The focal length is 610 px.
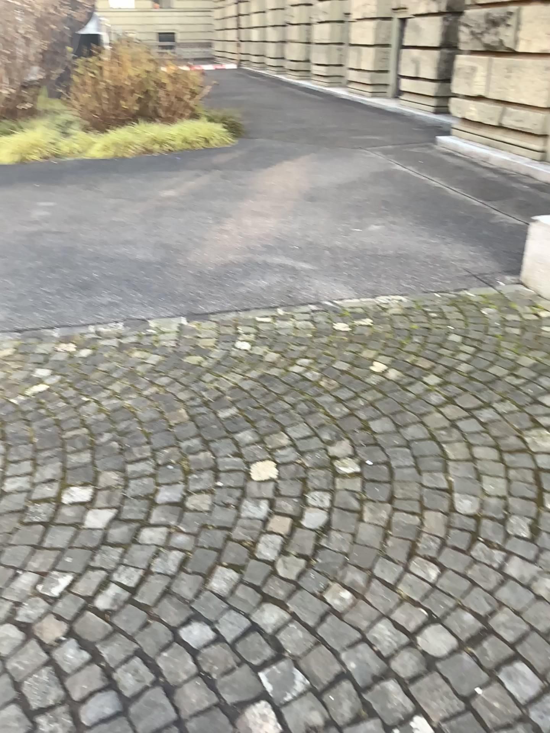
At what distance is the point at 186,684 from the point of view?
1.51m

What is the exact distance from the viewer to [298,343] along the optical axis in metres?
3.15

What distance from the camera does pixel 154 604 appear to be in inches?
67.7

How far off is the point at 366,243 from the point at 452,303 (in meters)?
1.23

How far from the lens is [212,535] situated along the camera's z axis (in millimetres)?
1963

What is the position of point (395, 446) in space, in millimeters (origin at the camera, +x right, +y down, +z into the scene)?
(472, 343, 2367)

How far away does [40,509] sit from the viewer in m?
2.07

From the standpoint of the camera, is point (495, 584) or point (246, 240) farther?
point (246, 240)

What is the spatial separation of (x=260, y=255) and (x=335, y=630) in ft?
10.4

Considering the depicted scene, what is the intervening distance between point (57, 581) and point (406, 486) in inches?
46.6

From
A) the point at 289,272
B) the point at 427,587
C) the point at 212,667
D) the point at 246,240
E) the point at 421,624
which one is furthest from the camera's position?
the point at 246,240

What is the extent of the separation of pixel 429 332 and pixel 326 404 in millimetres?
933

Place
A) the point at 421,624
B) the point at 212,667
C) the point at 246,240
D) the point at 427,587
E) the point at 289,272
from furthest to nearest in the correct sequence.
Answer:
the point at 246,240, the point at 289,272, the point at 427,587, the point at 421,624, the point at 212,667

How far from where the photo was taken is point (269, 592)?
1749 millimetres

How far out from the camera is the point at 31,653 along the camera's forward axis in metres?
1.59

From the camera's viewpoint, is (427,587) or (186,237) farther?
(186,237)

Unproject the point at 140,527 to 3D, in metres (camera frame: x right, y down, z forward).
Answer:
(-0.44, 0.55, 2.00)

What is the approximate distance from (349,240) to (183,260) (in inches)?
53.1

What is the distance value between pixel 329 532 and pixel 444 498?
0.43m

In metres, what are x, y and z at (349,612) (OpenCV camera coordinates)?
(0.21, 0.70, 1.69)

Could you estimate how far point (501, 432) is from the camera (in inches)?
95.4

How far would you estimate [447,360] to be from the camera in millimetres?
2977

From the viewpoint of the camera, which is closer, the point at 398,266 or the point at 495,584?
the point at 495,584
